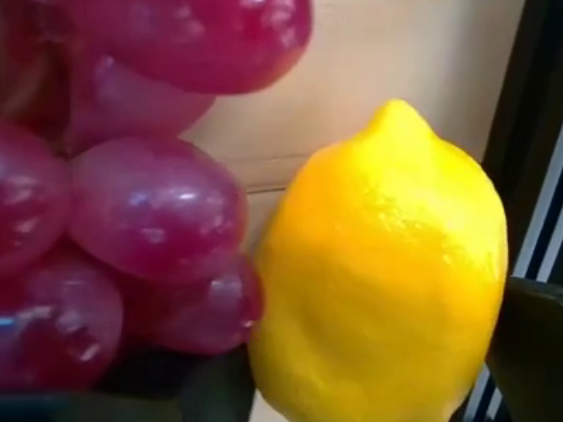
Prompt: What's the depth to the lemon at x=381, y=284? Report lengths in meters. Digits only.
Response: 0.074

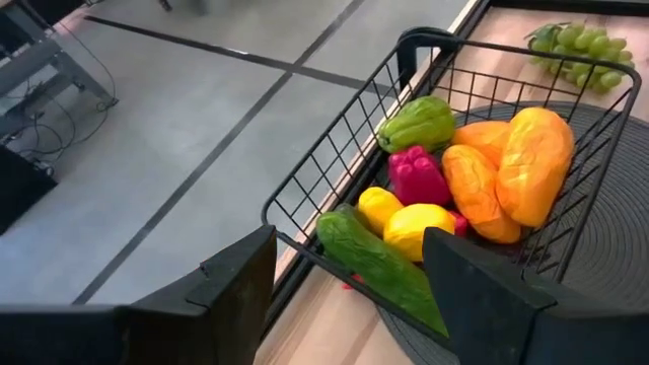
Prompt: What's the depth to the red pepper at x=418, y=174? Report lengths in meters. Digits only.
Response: 0.346

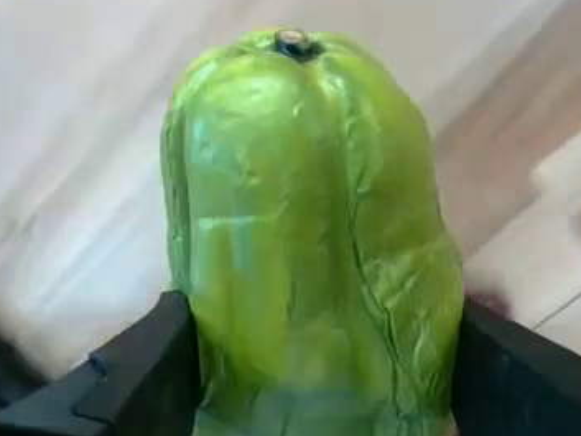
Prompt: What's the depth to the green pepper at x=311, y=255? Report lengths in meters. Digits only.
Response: 0.084

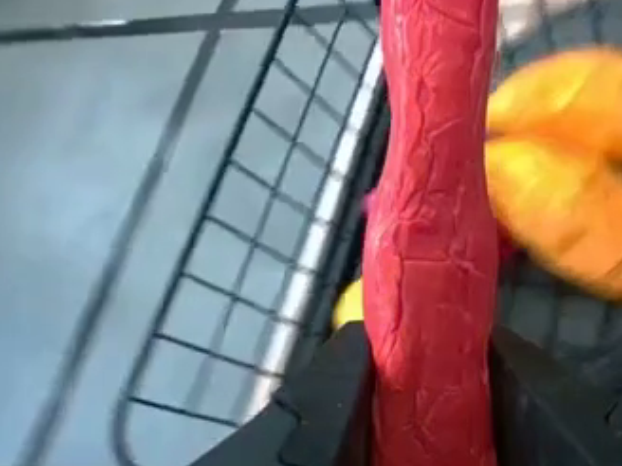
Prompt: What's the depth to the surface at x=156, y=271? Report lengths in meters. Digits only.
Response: 1.747

